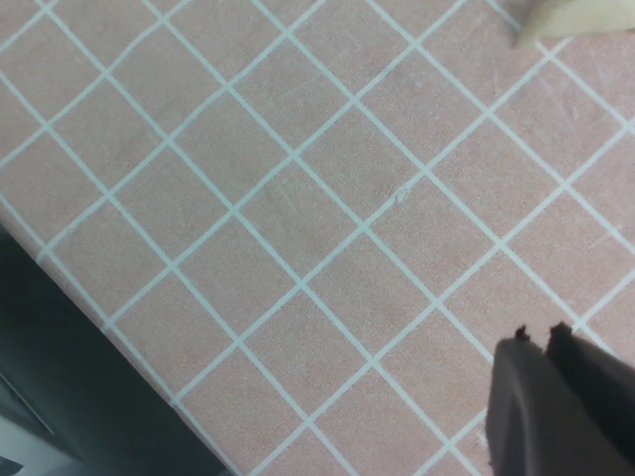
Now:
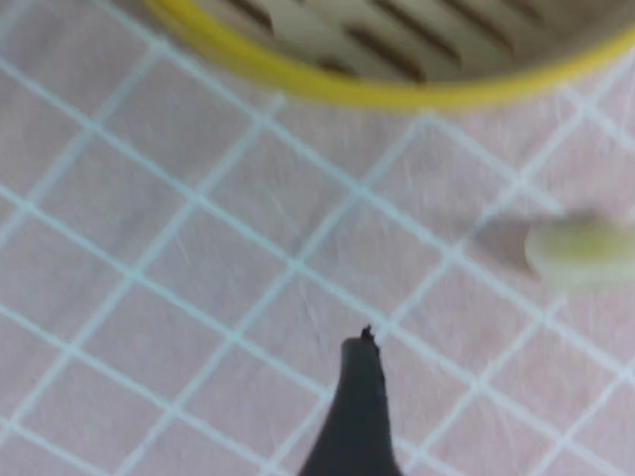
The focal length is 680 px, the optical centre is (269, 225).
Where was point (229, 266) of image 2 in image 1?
out of view
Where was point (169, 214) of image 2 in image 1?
out of view
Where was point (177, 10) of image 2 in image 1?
out of view
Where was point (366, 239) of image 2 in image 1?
out of view
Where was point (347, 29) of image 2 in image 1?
out of view
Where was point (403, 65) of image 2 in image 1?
out of view
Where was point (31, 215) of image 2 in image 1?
out of view
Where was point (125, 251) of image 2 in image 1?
out of view
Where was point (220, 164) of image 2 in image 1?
out of view
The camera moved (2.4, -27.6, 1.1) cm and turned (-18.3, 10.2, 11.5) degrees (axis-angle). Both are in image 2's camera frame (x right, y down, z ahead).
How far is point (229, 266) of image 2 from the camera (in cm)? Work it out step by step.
In image 1: out of view, so can't triangulate
Estimated depth: about 27.0 cm
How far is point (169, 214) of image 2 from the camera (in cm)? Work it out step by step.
In image 1: out of view, so can't triangulate
Estimated depth: about 26.4 cm
